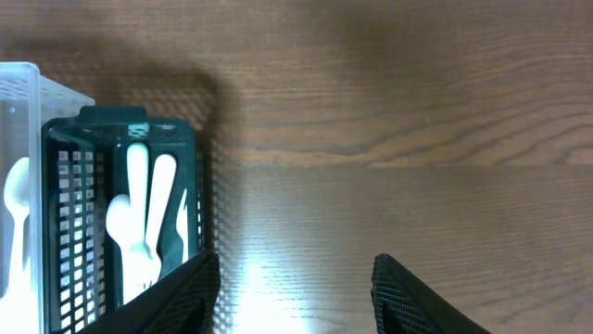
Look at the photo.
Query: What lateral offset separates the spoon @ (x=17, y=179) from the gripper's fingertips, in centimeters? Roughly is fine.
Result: left 30
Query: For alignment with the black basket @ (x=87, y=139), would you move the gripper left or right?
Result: left
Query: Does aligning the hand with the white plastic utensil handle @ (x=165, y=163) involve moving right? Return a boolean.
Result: false
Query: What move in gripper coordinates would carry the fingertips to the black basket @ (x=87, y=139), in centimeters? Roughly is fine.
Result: left 19, then down 2, then forward 19
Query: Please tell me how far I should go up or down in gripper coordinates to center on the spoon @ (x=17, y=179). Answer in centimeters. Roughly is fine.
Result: down 8
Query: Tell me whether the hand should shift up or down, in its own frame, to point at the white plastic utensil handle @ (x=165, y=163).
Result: down
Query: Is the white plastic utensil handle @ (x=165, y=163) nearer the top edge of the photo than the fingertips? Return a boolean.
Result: true
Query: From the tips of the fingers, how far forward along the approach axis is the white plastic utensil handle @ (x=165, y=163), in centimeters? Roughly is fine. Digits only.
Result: 22
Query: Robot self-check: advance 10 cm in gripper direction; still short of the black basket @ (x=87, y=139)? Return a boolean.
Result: true
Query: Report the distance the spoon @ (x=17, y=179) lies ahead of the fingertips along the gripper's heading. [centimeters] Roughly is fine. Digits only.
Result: 21
